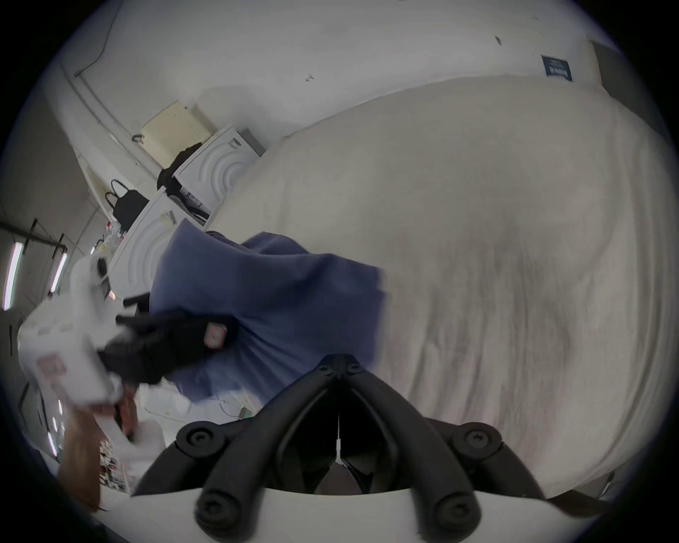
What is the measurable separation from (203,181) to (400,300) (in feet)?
4.000

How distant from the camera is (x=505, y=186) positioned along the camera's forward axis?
17.3cm

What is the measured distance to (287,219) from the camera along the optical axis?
378 mm

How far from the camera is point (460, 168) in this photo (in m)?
0.221

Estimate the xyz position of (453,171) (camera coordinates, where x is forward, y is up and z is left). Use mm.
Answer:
(224, 136, -156)

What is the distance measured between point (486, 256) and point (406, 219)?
0.338ft

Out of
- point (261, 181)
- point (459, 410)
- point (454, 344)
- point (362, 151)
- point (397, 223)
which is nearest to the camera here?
point (459, 410)

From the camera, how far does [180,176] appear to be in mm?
772

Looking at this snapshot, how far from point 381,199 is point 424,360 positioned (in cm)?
21.3

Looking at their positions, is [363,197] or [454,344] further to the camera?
[363,197]

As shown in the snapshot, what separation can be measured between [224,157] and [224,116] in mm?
479

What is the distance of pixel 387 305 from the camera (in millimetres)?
188

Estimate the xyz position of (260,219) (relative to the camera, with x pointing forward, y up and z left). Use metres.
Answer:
(0.456, 0.129, 0.193)

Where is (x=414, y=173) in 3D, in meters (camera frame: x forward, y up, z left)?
(0.261, 0.145, -0.110)

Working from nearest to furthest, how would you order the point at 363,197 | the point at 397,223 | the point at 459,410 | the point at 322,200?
the point at 459,410, the point at 397,223, the point at 363,197, the point at 322,200

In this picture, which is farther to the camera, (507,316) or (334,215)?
(334,215)

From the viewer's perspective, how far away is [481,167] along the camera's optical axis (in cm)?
20.3

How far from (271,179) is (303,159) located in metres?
0.136

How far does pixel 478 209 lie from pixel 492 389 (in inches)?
7.08

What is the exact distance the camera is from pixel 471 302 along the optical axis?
14.7 cm

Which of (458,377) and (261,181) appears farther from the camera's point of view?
(261,181)

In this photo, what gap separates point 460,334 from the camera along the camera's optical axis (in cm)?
14.1

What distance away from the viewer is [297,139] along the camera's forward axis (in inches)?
31.33
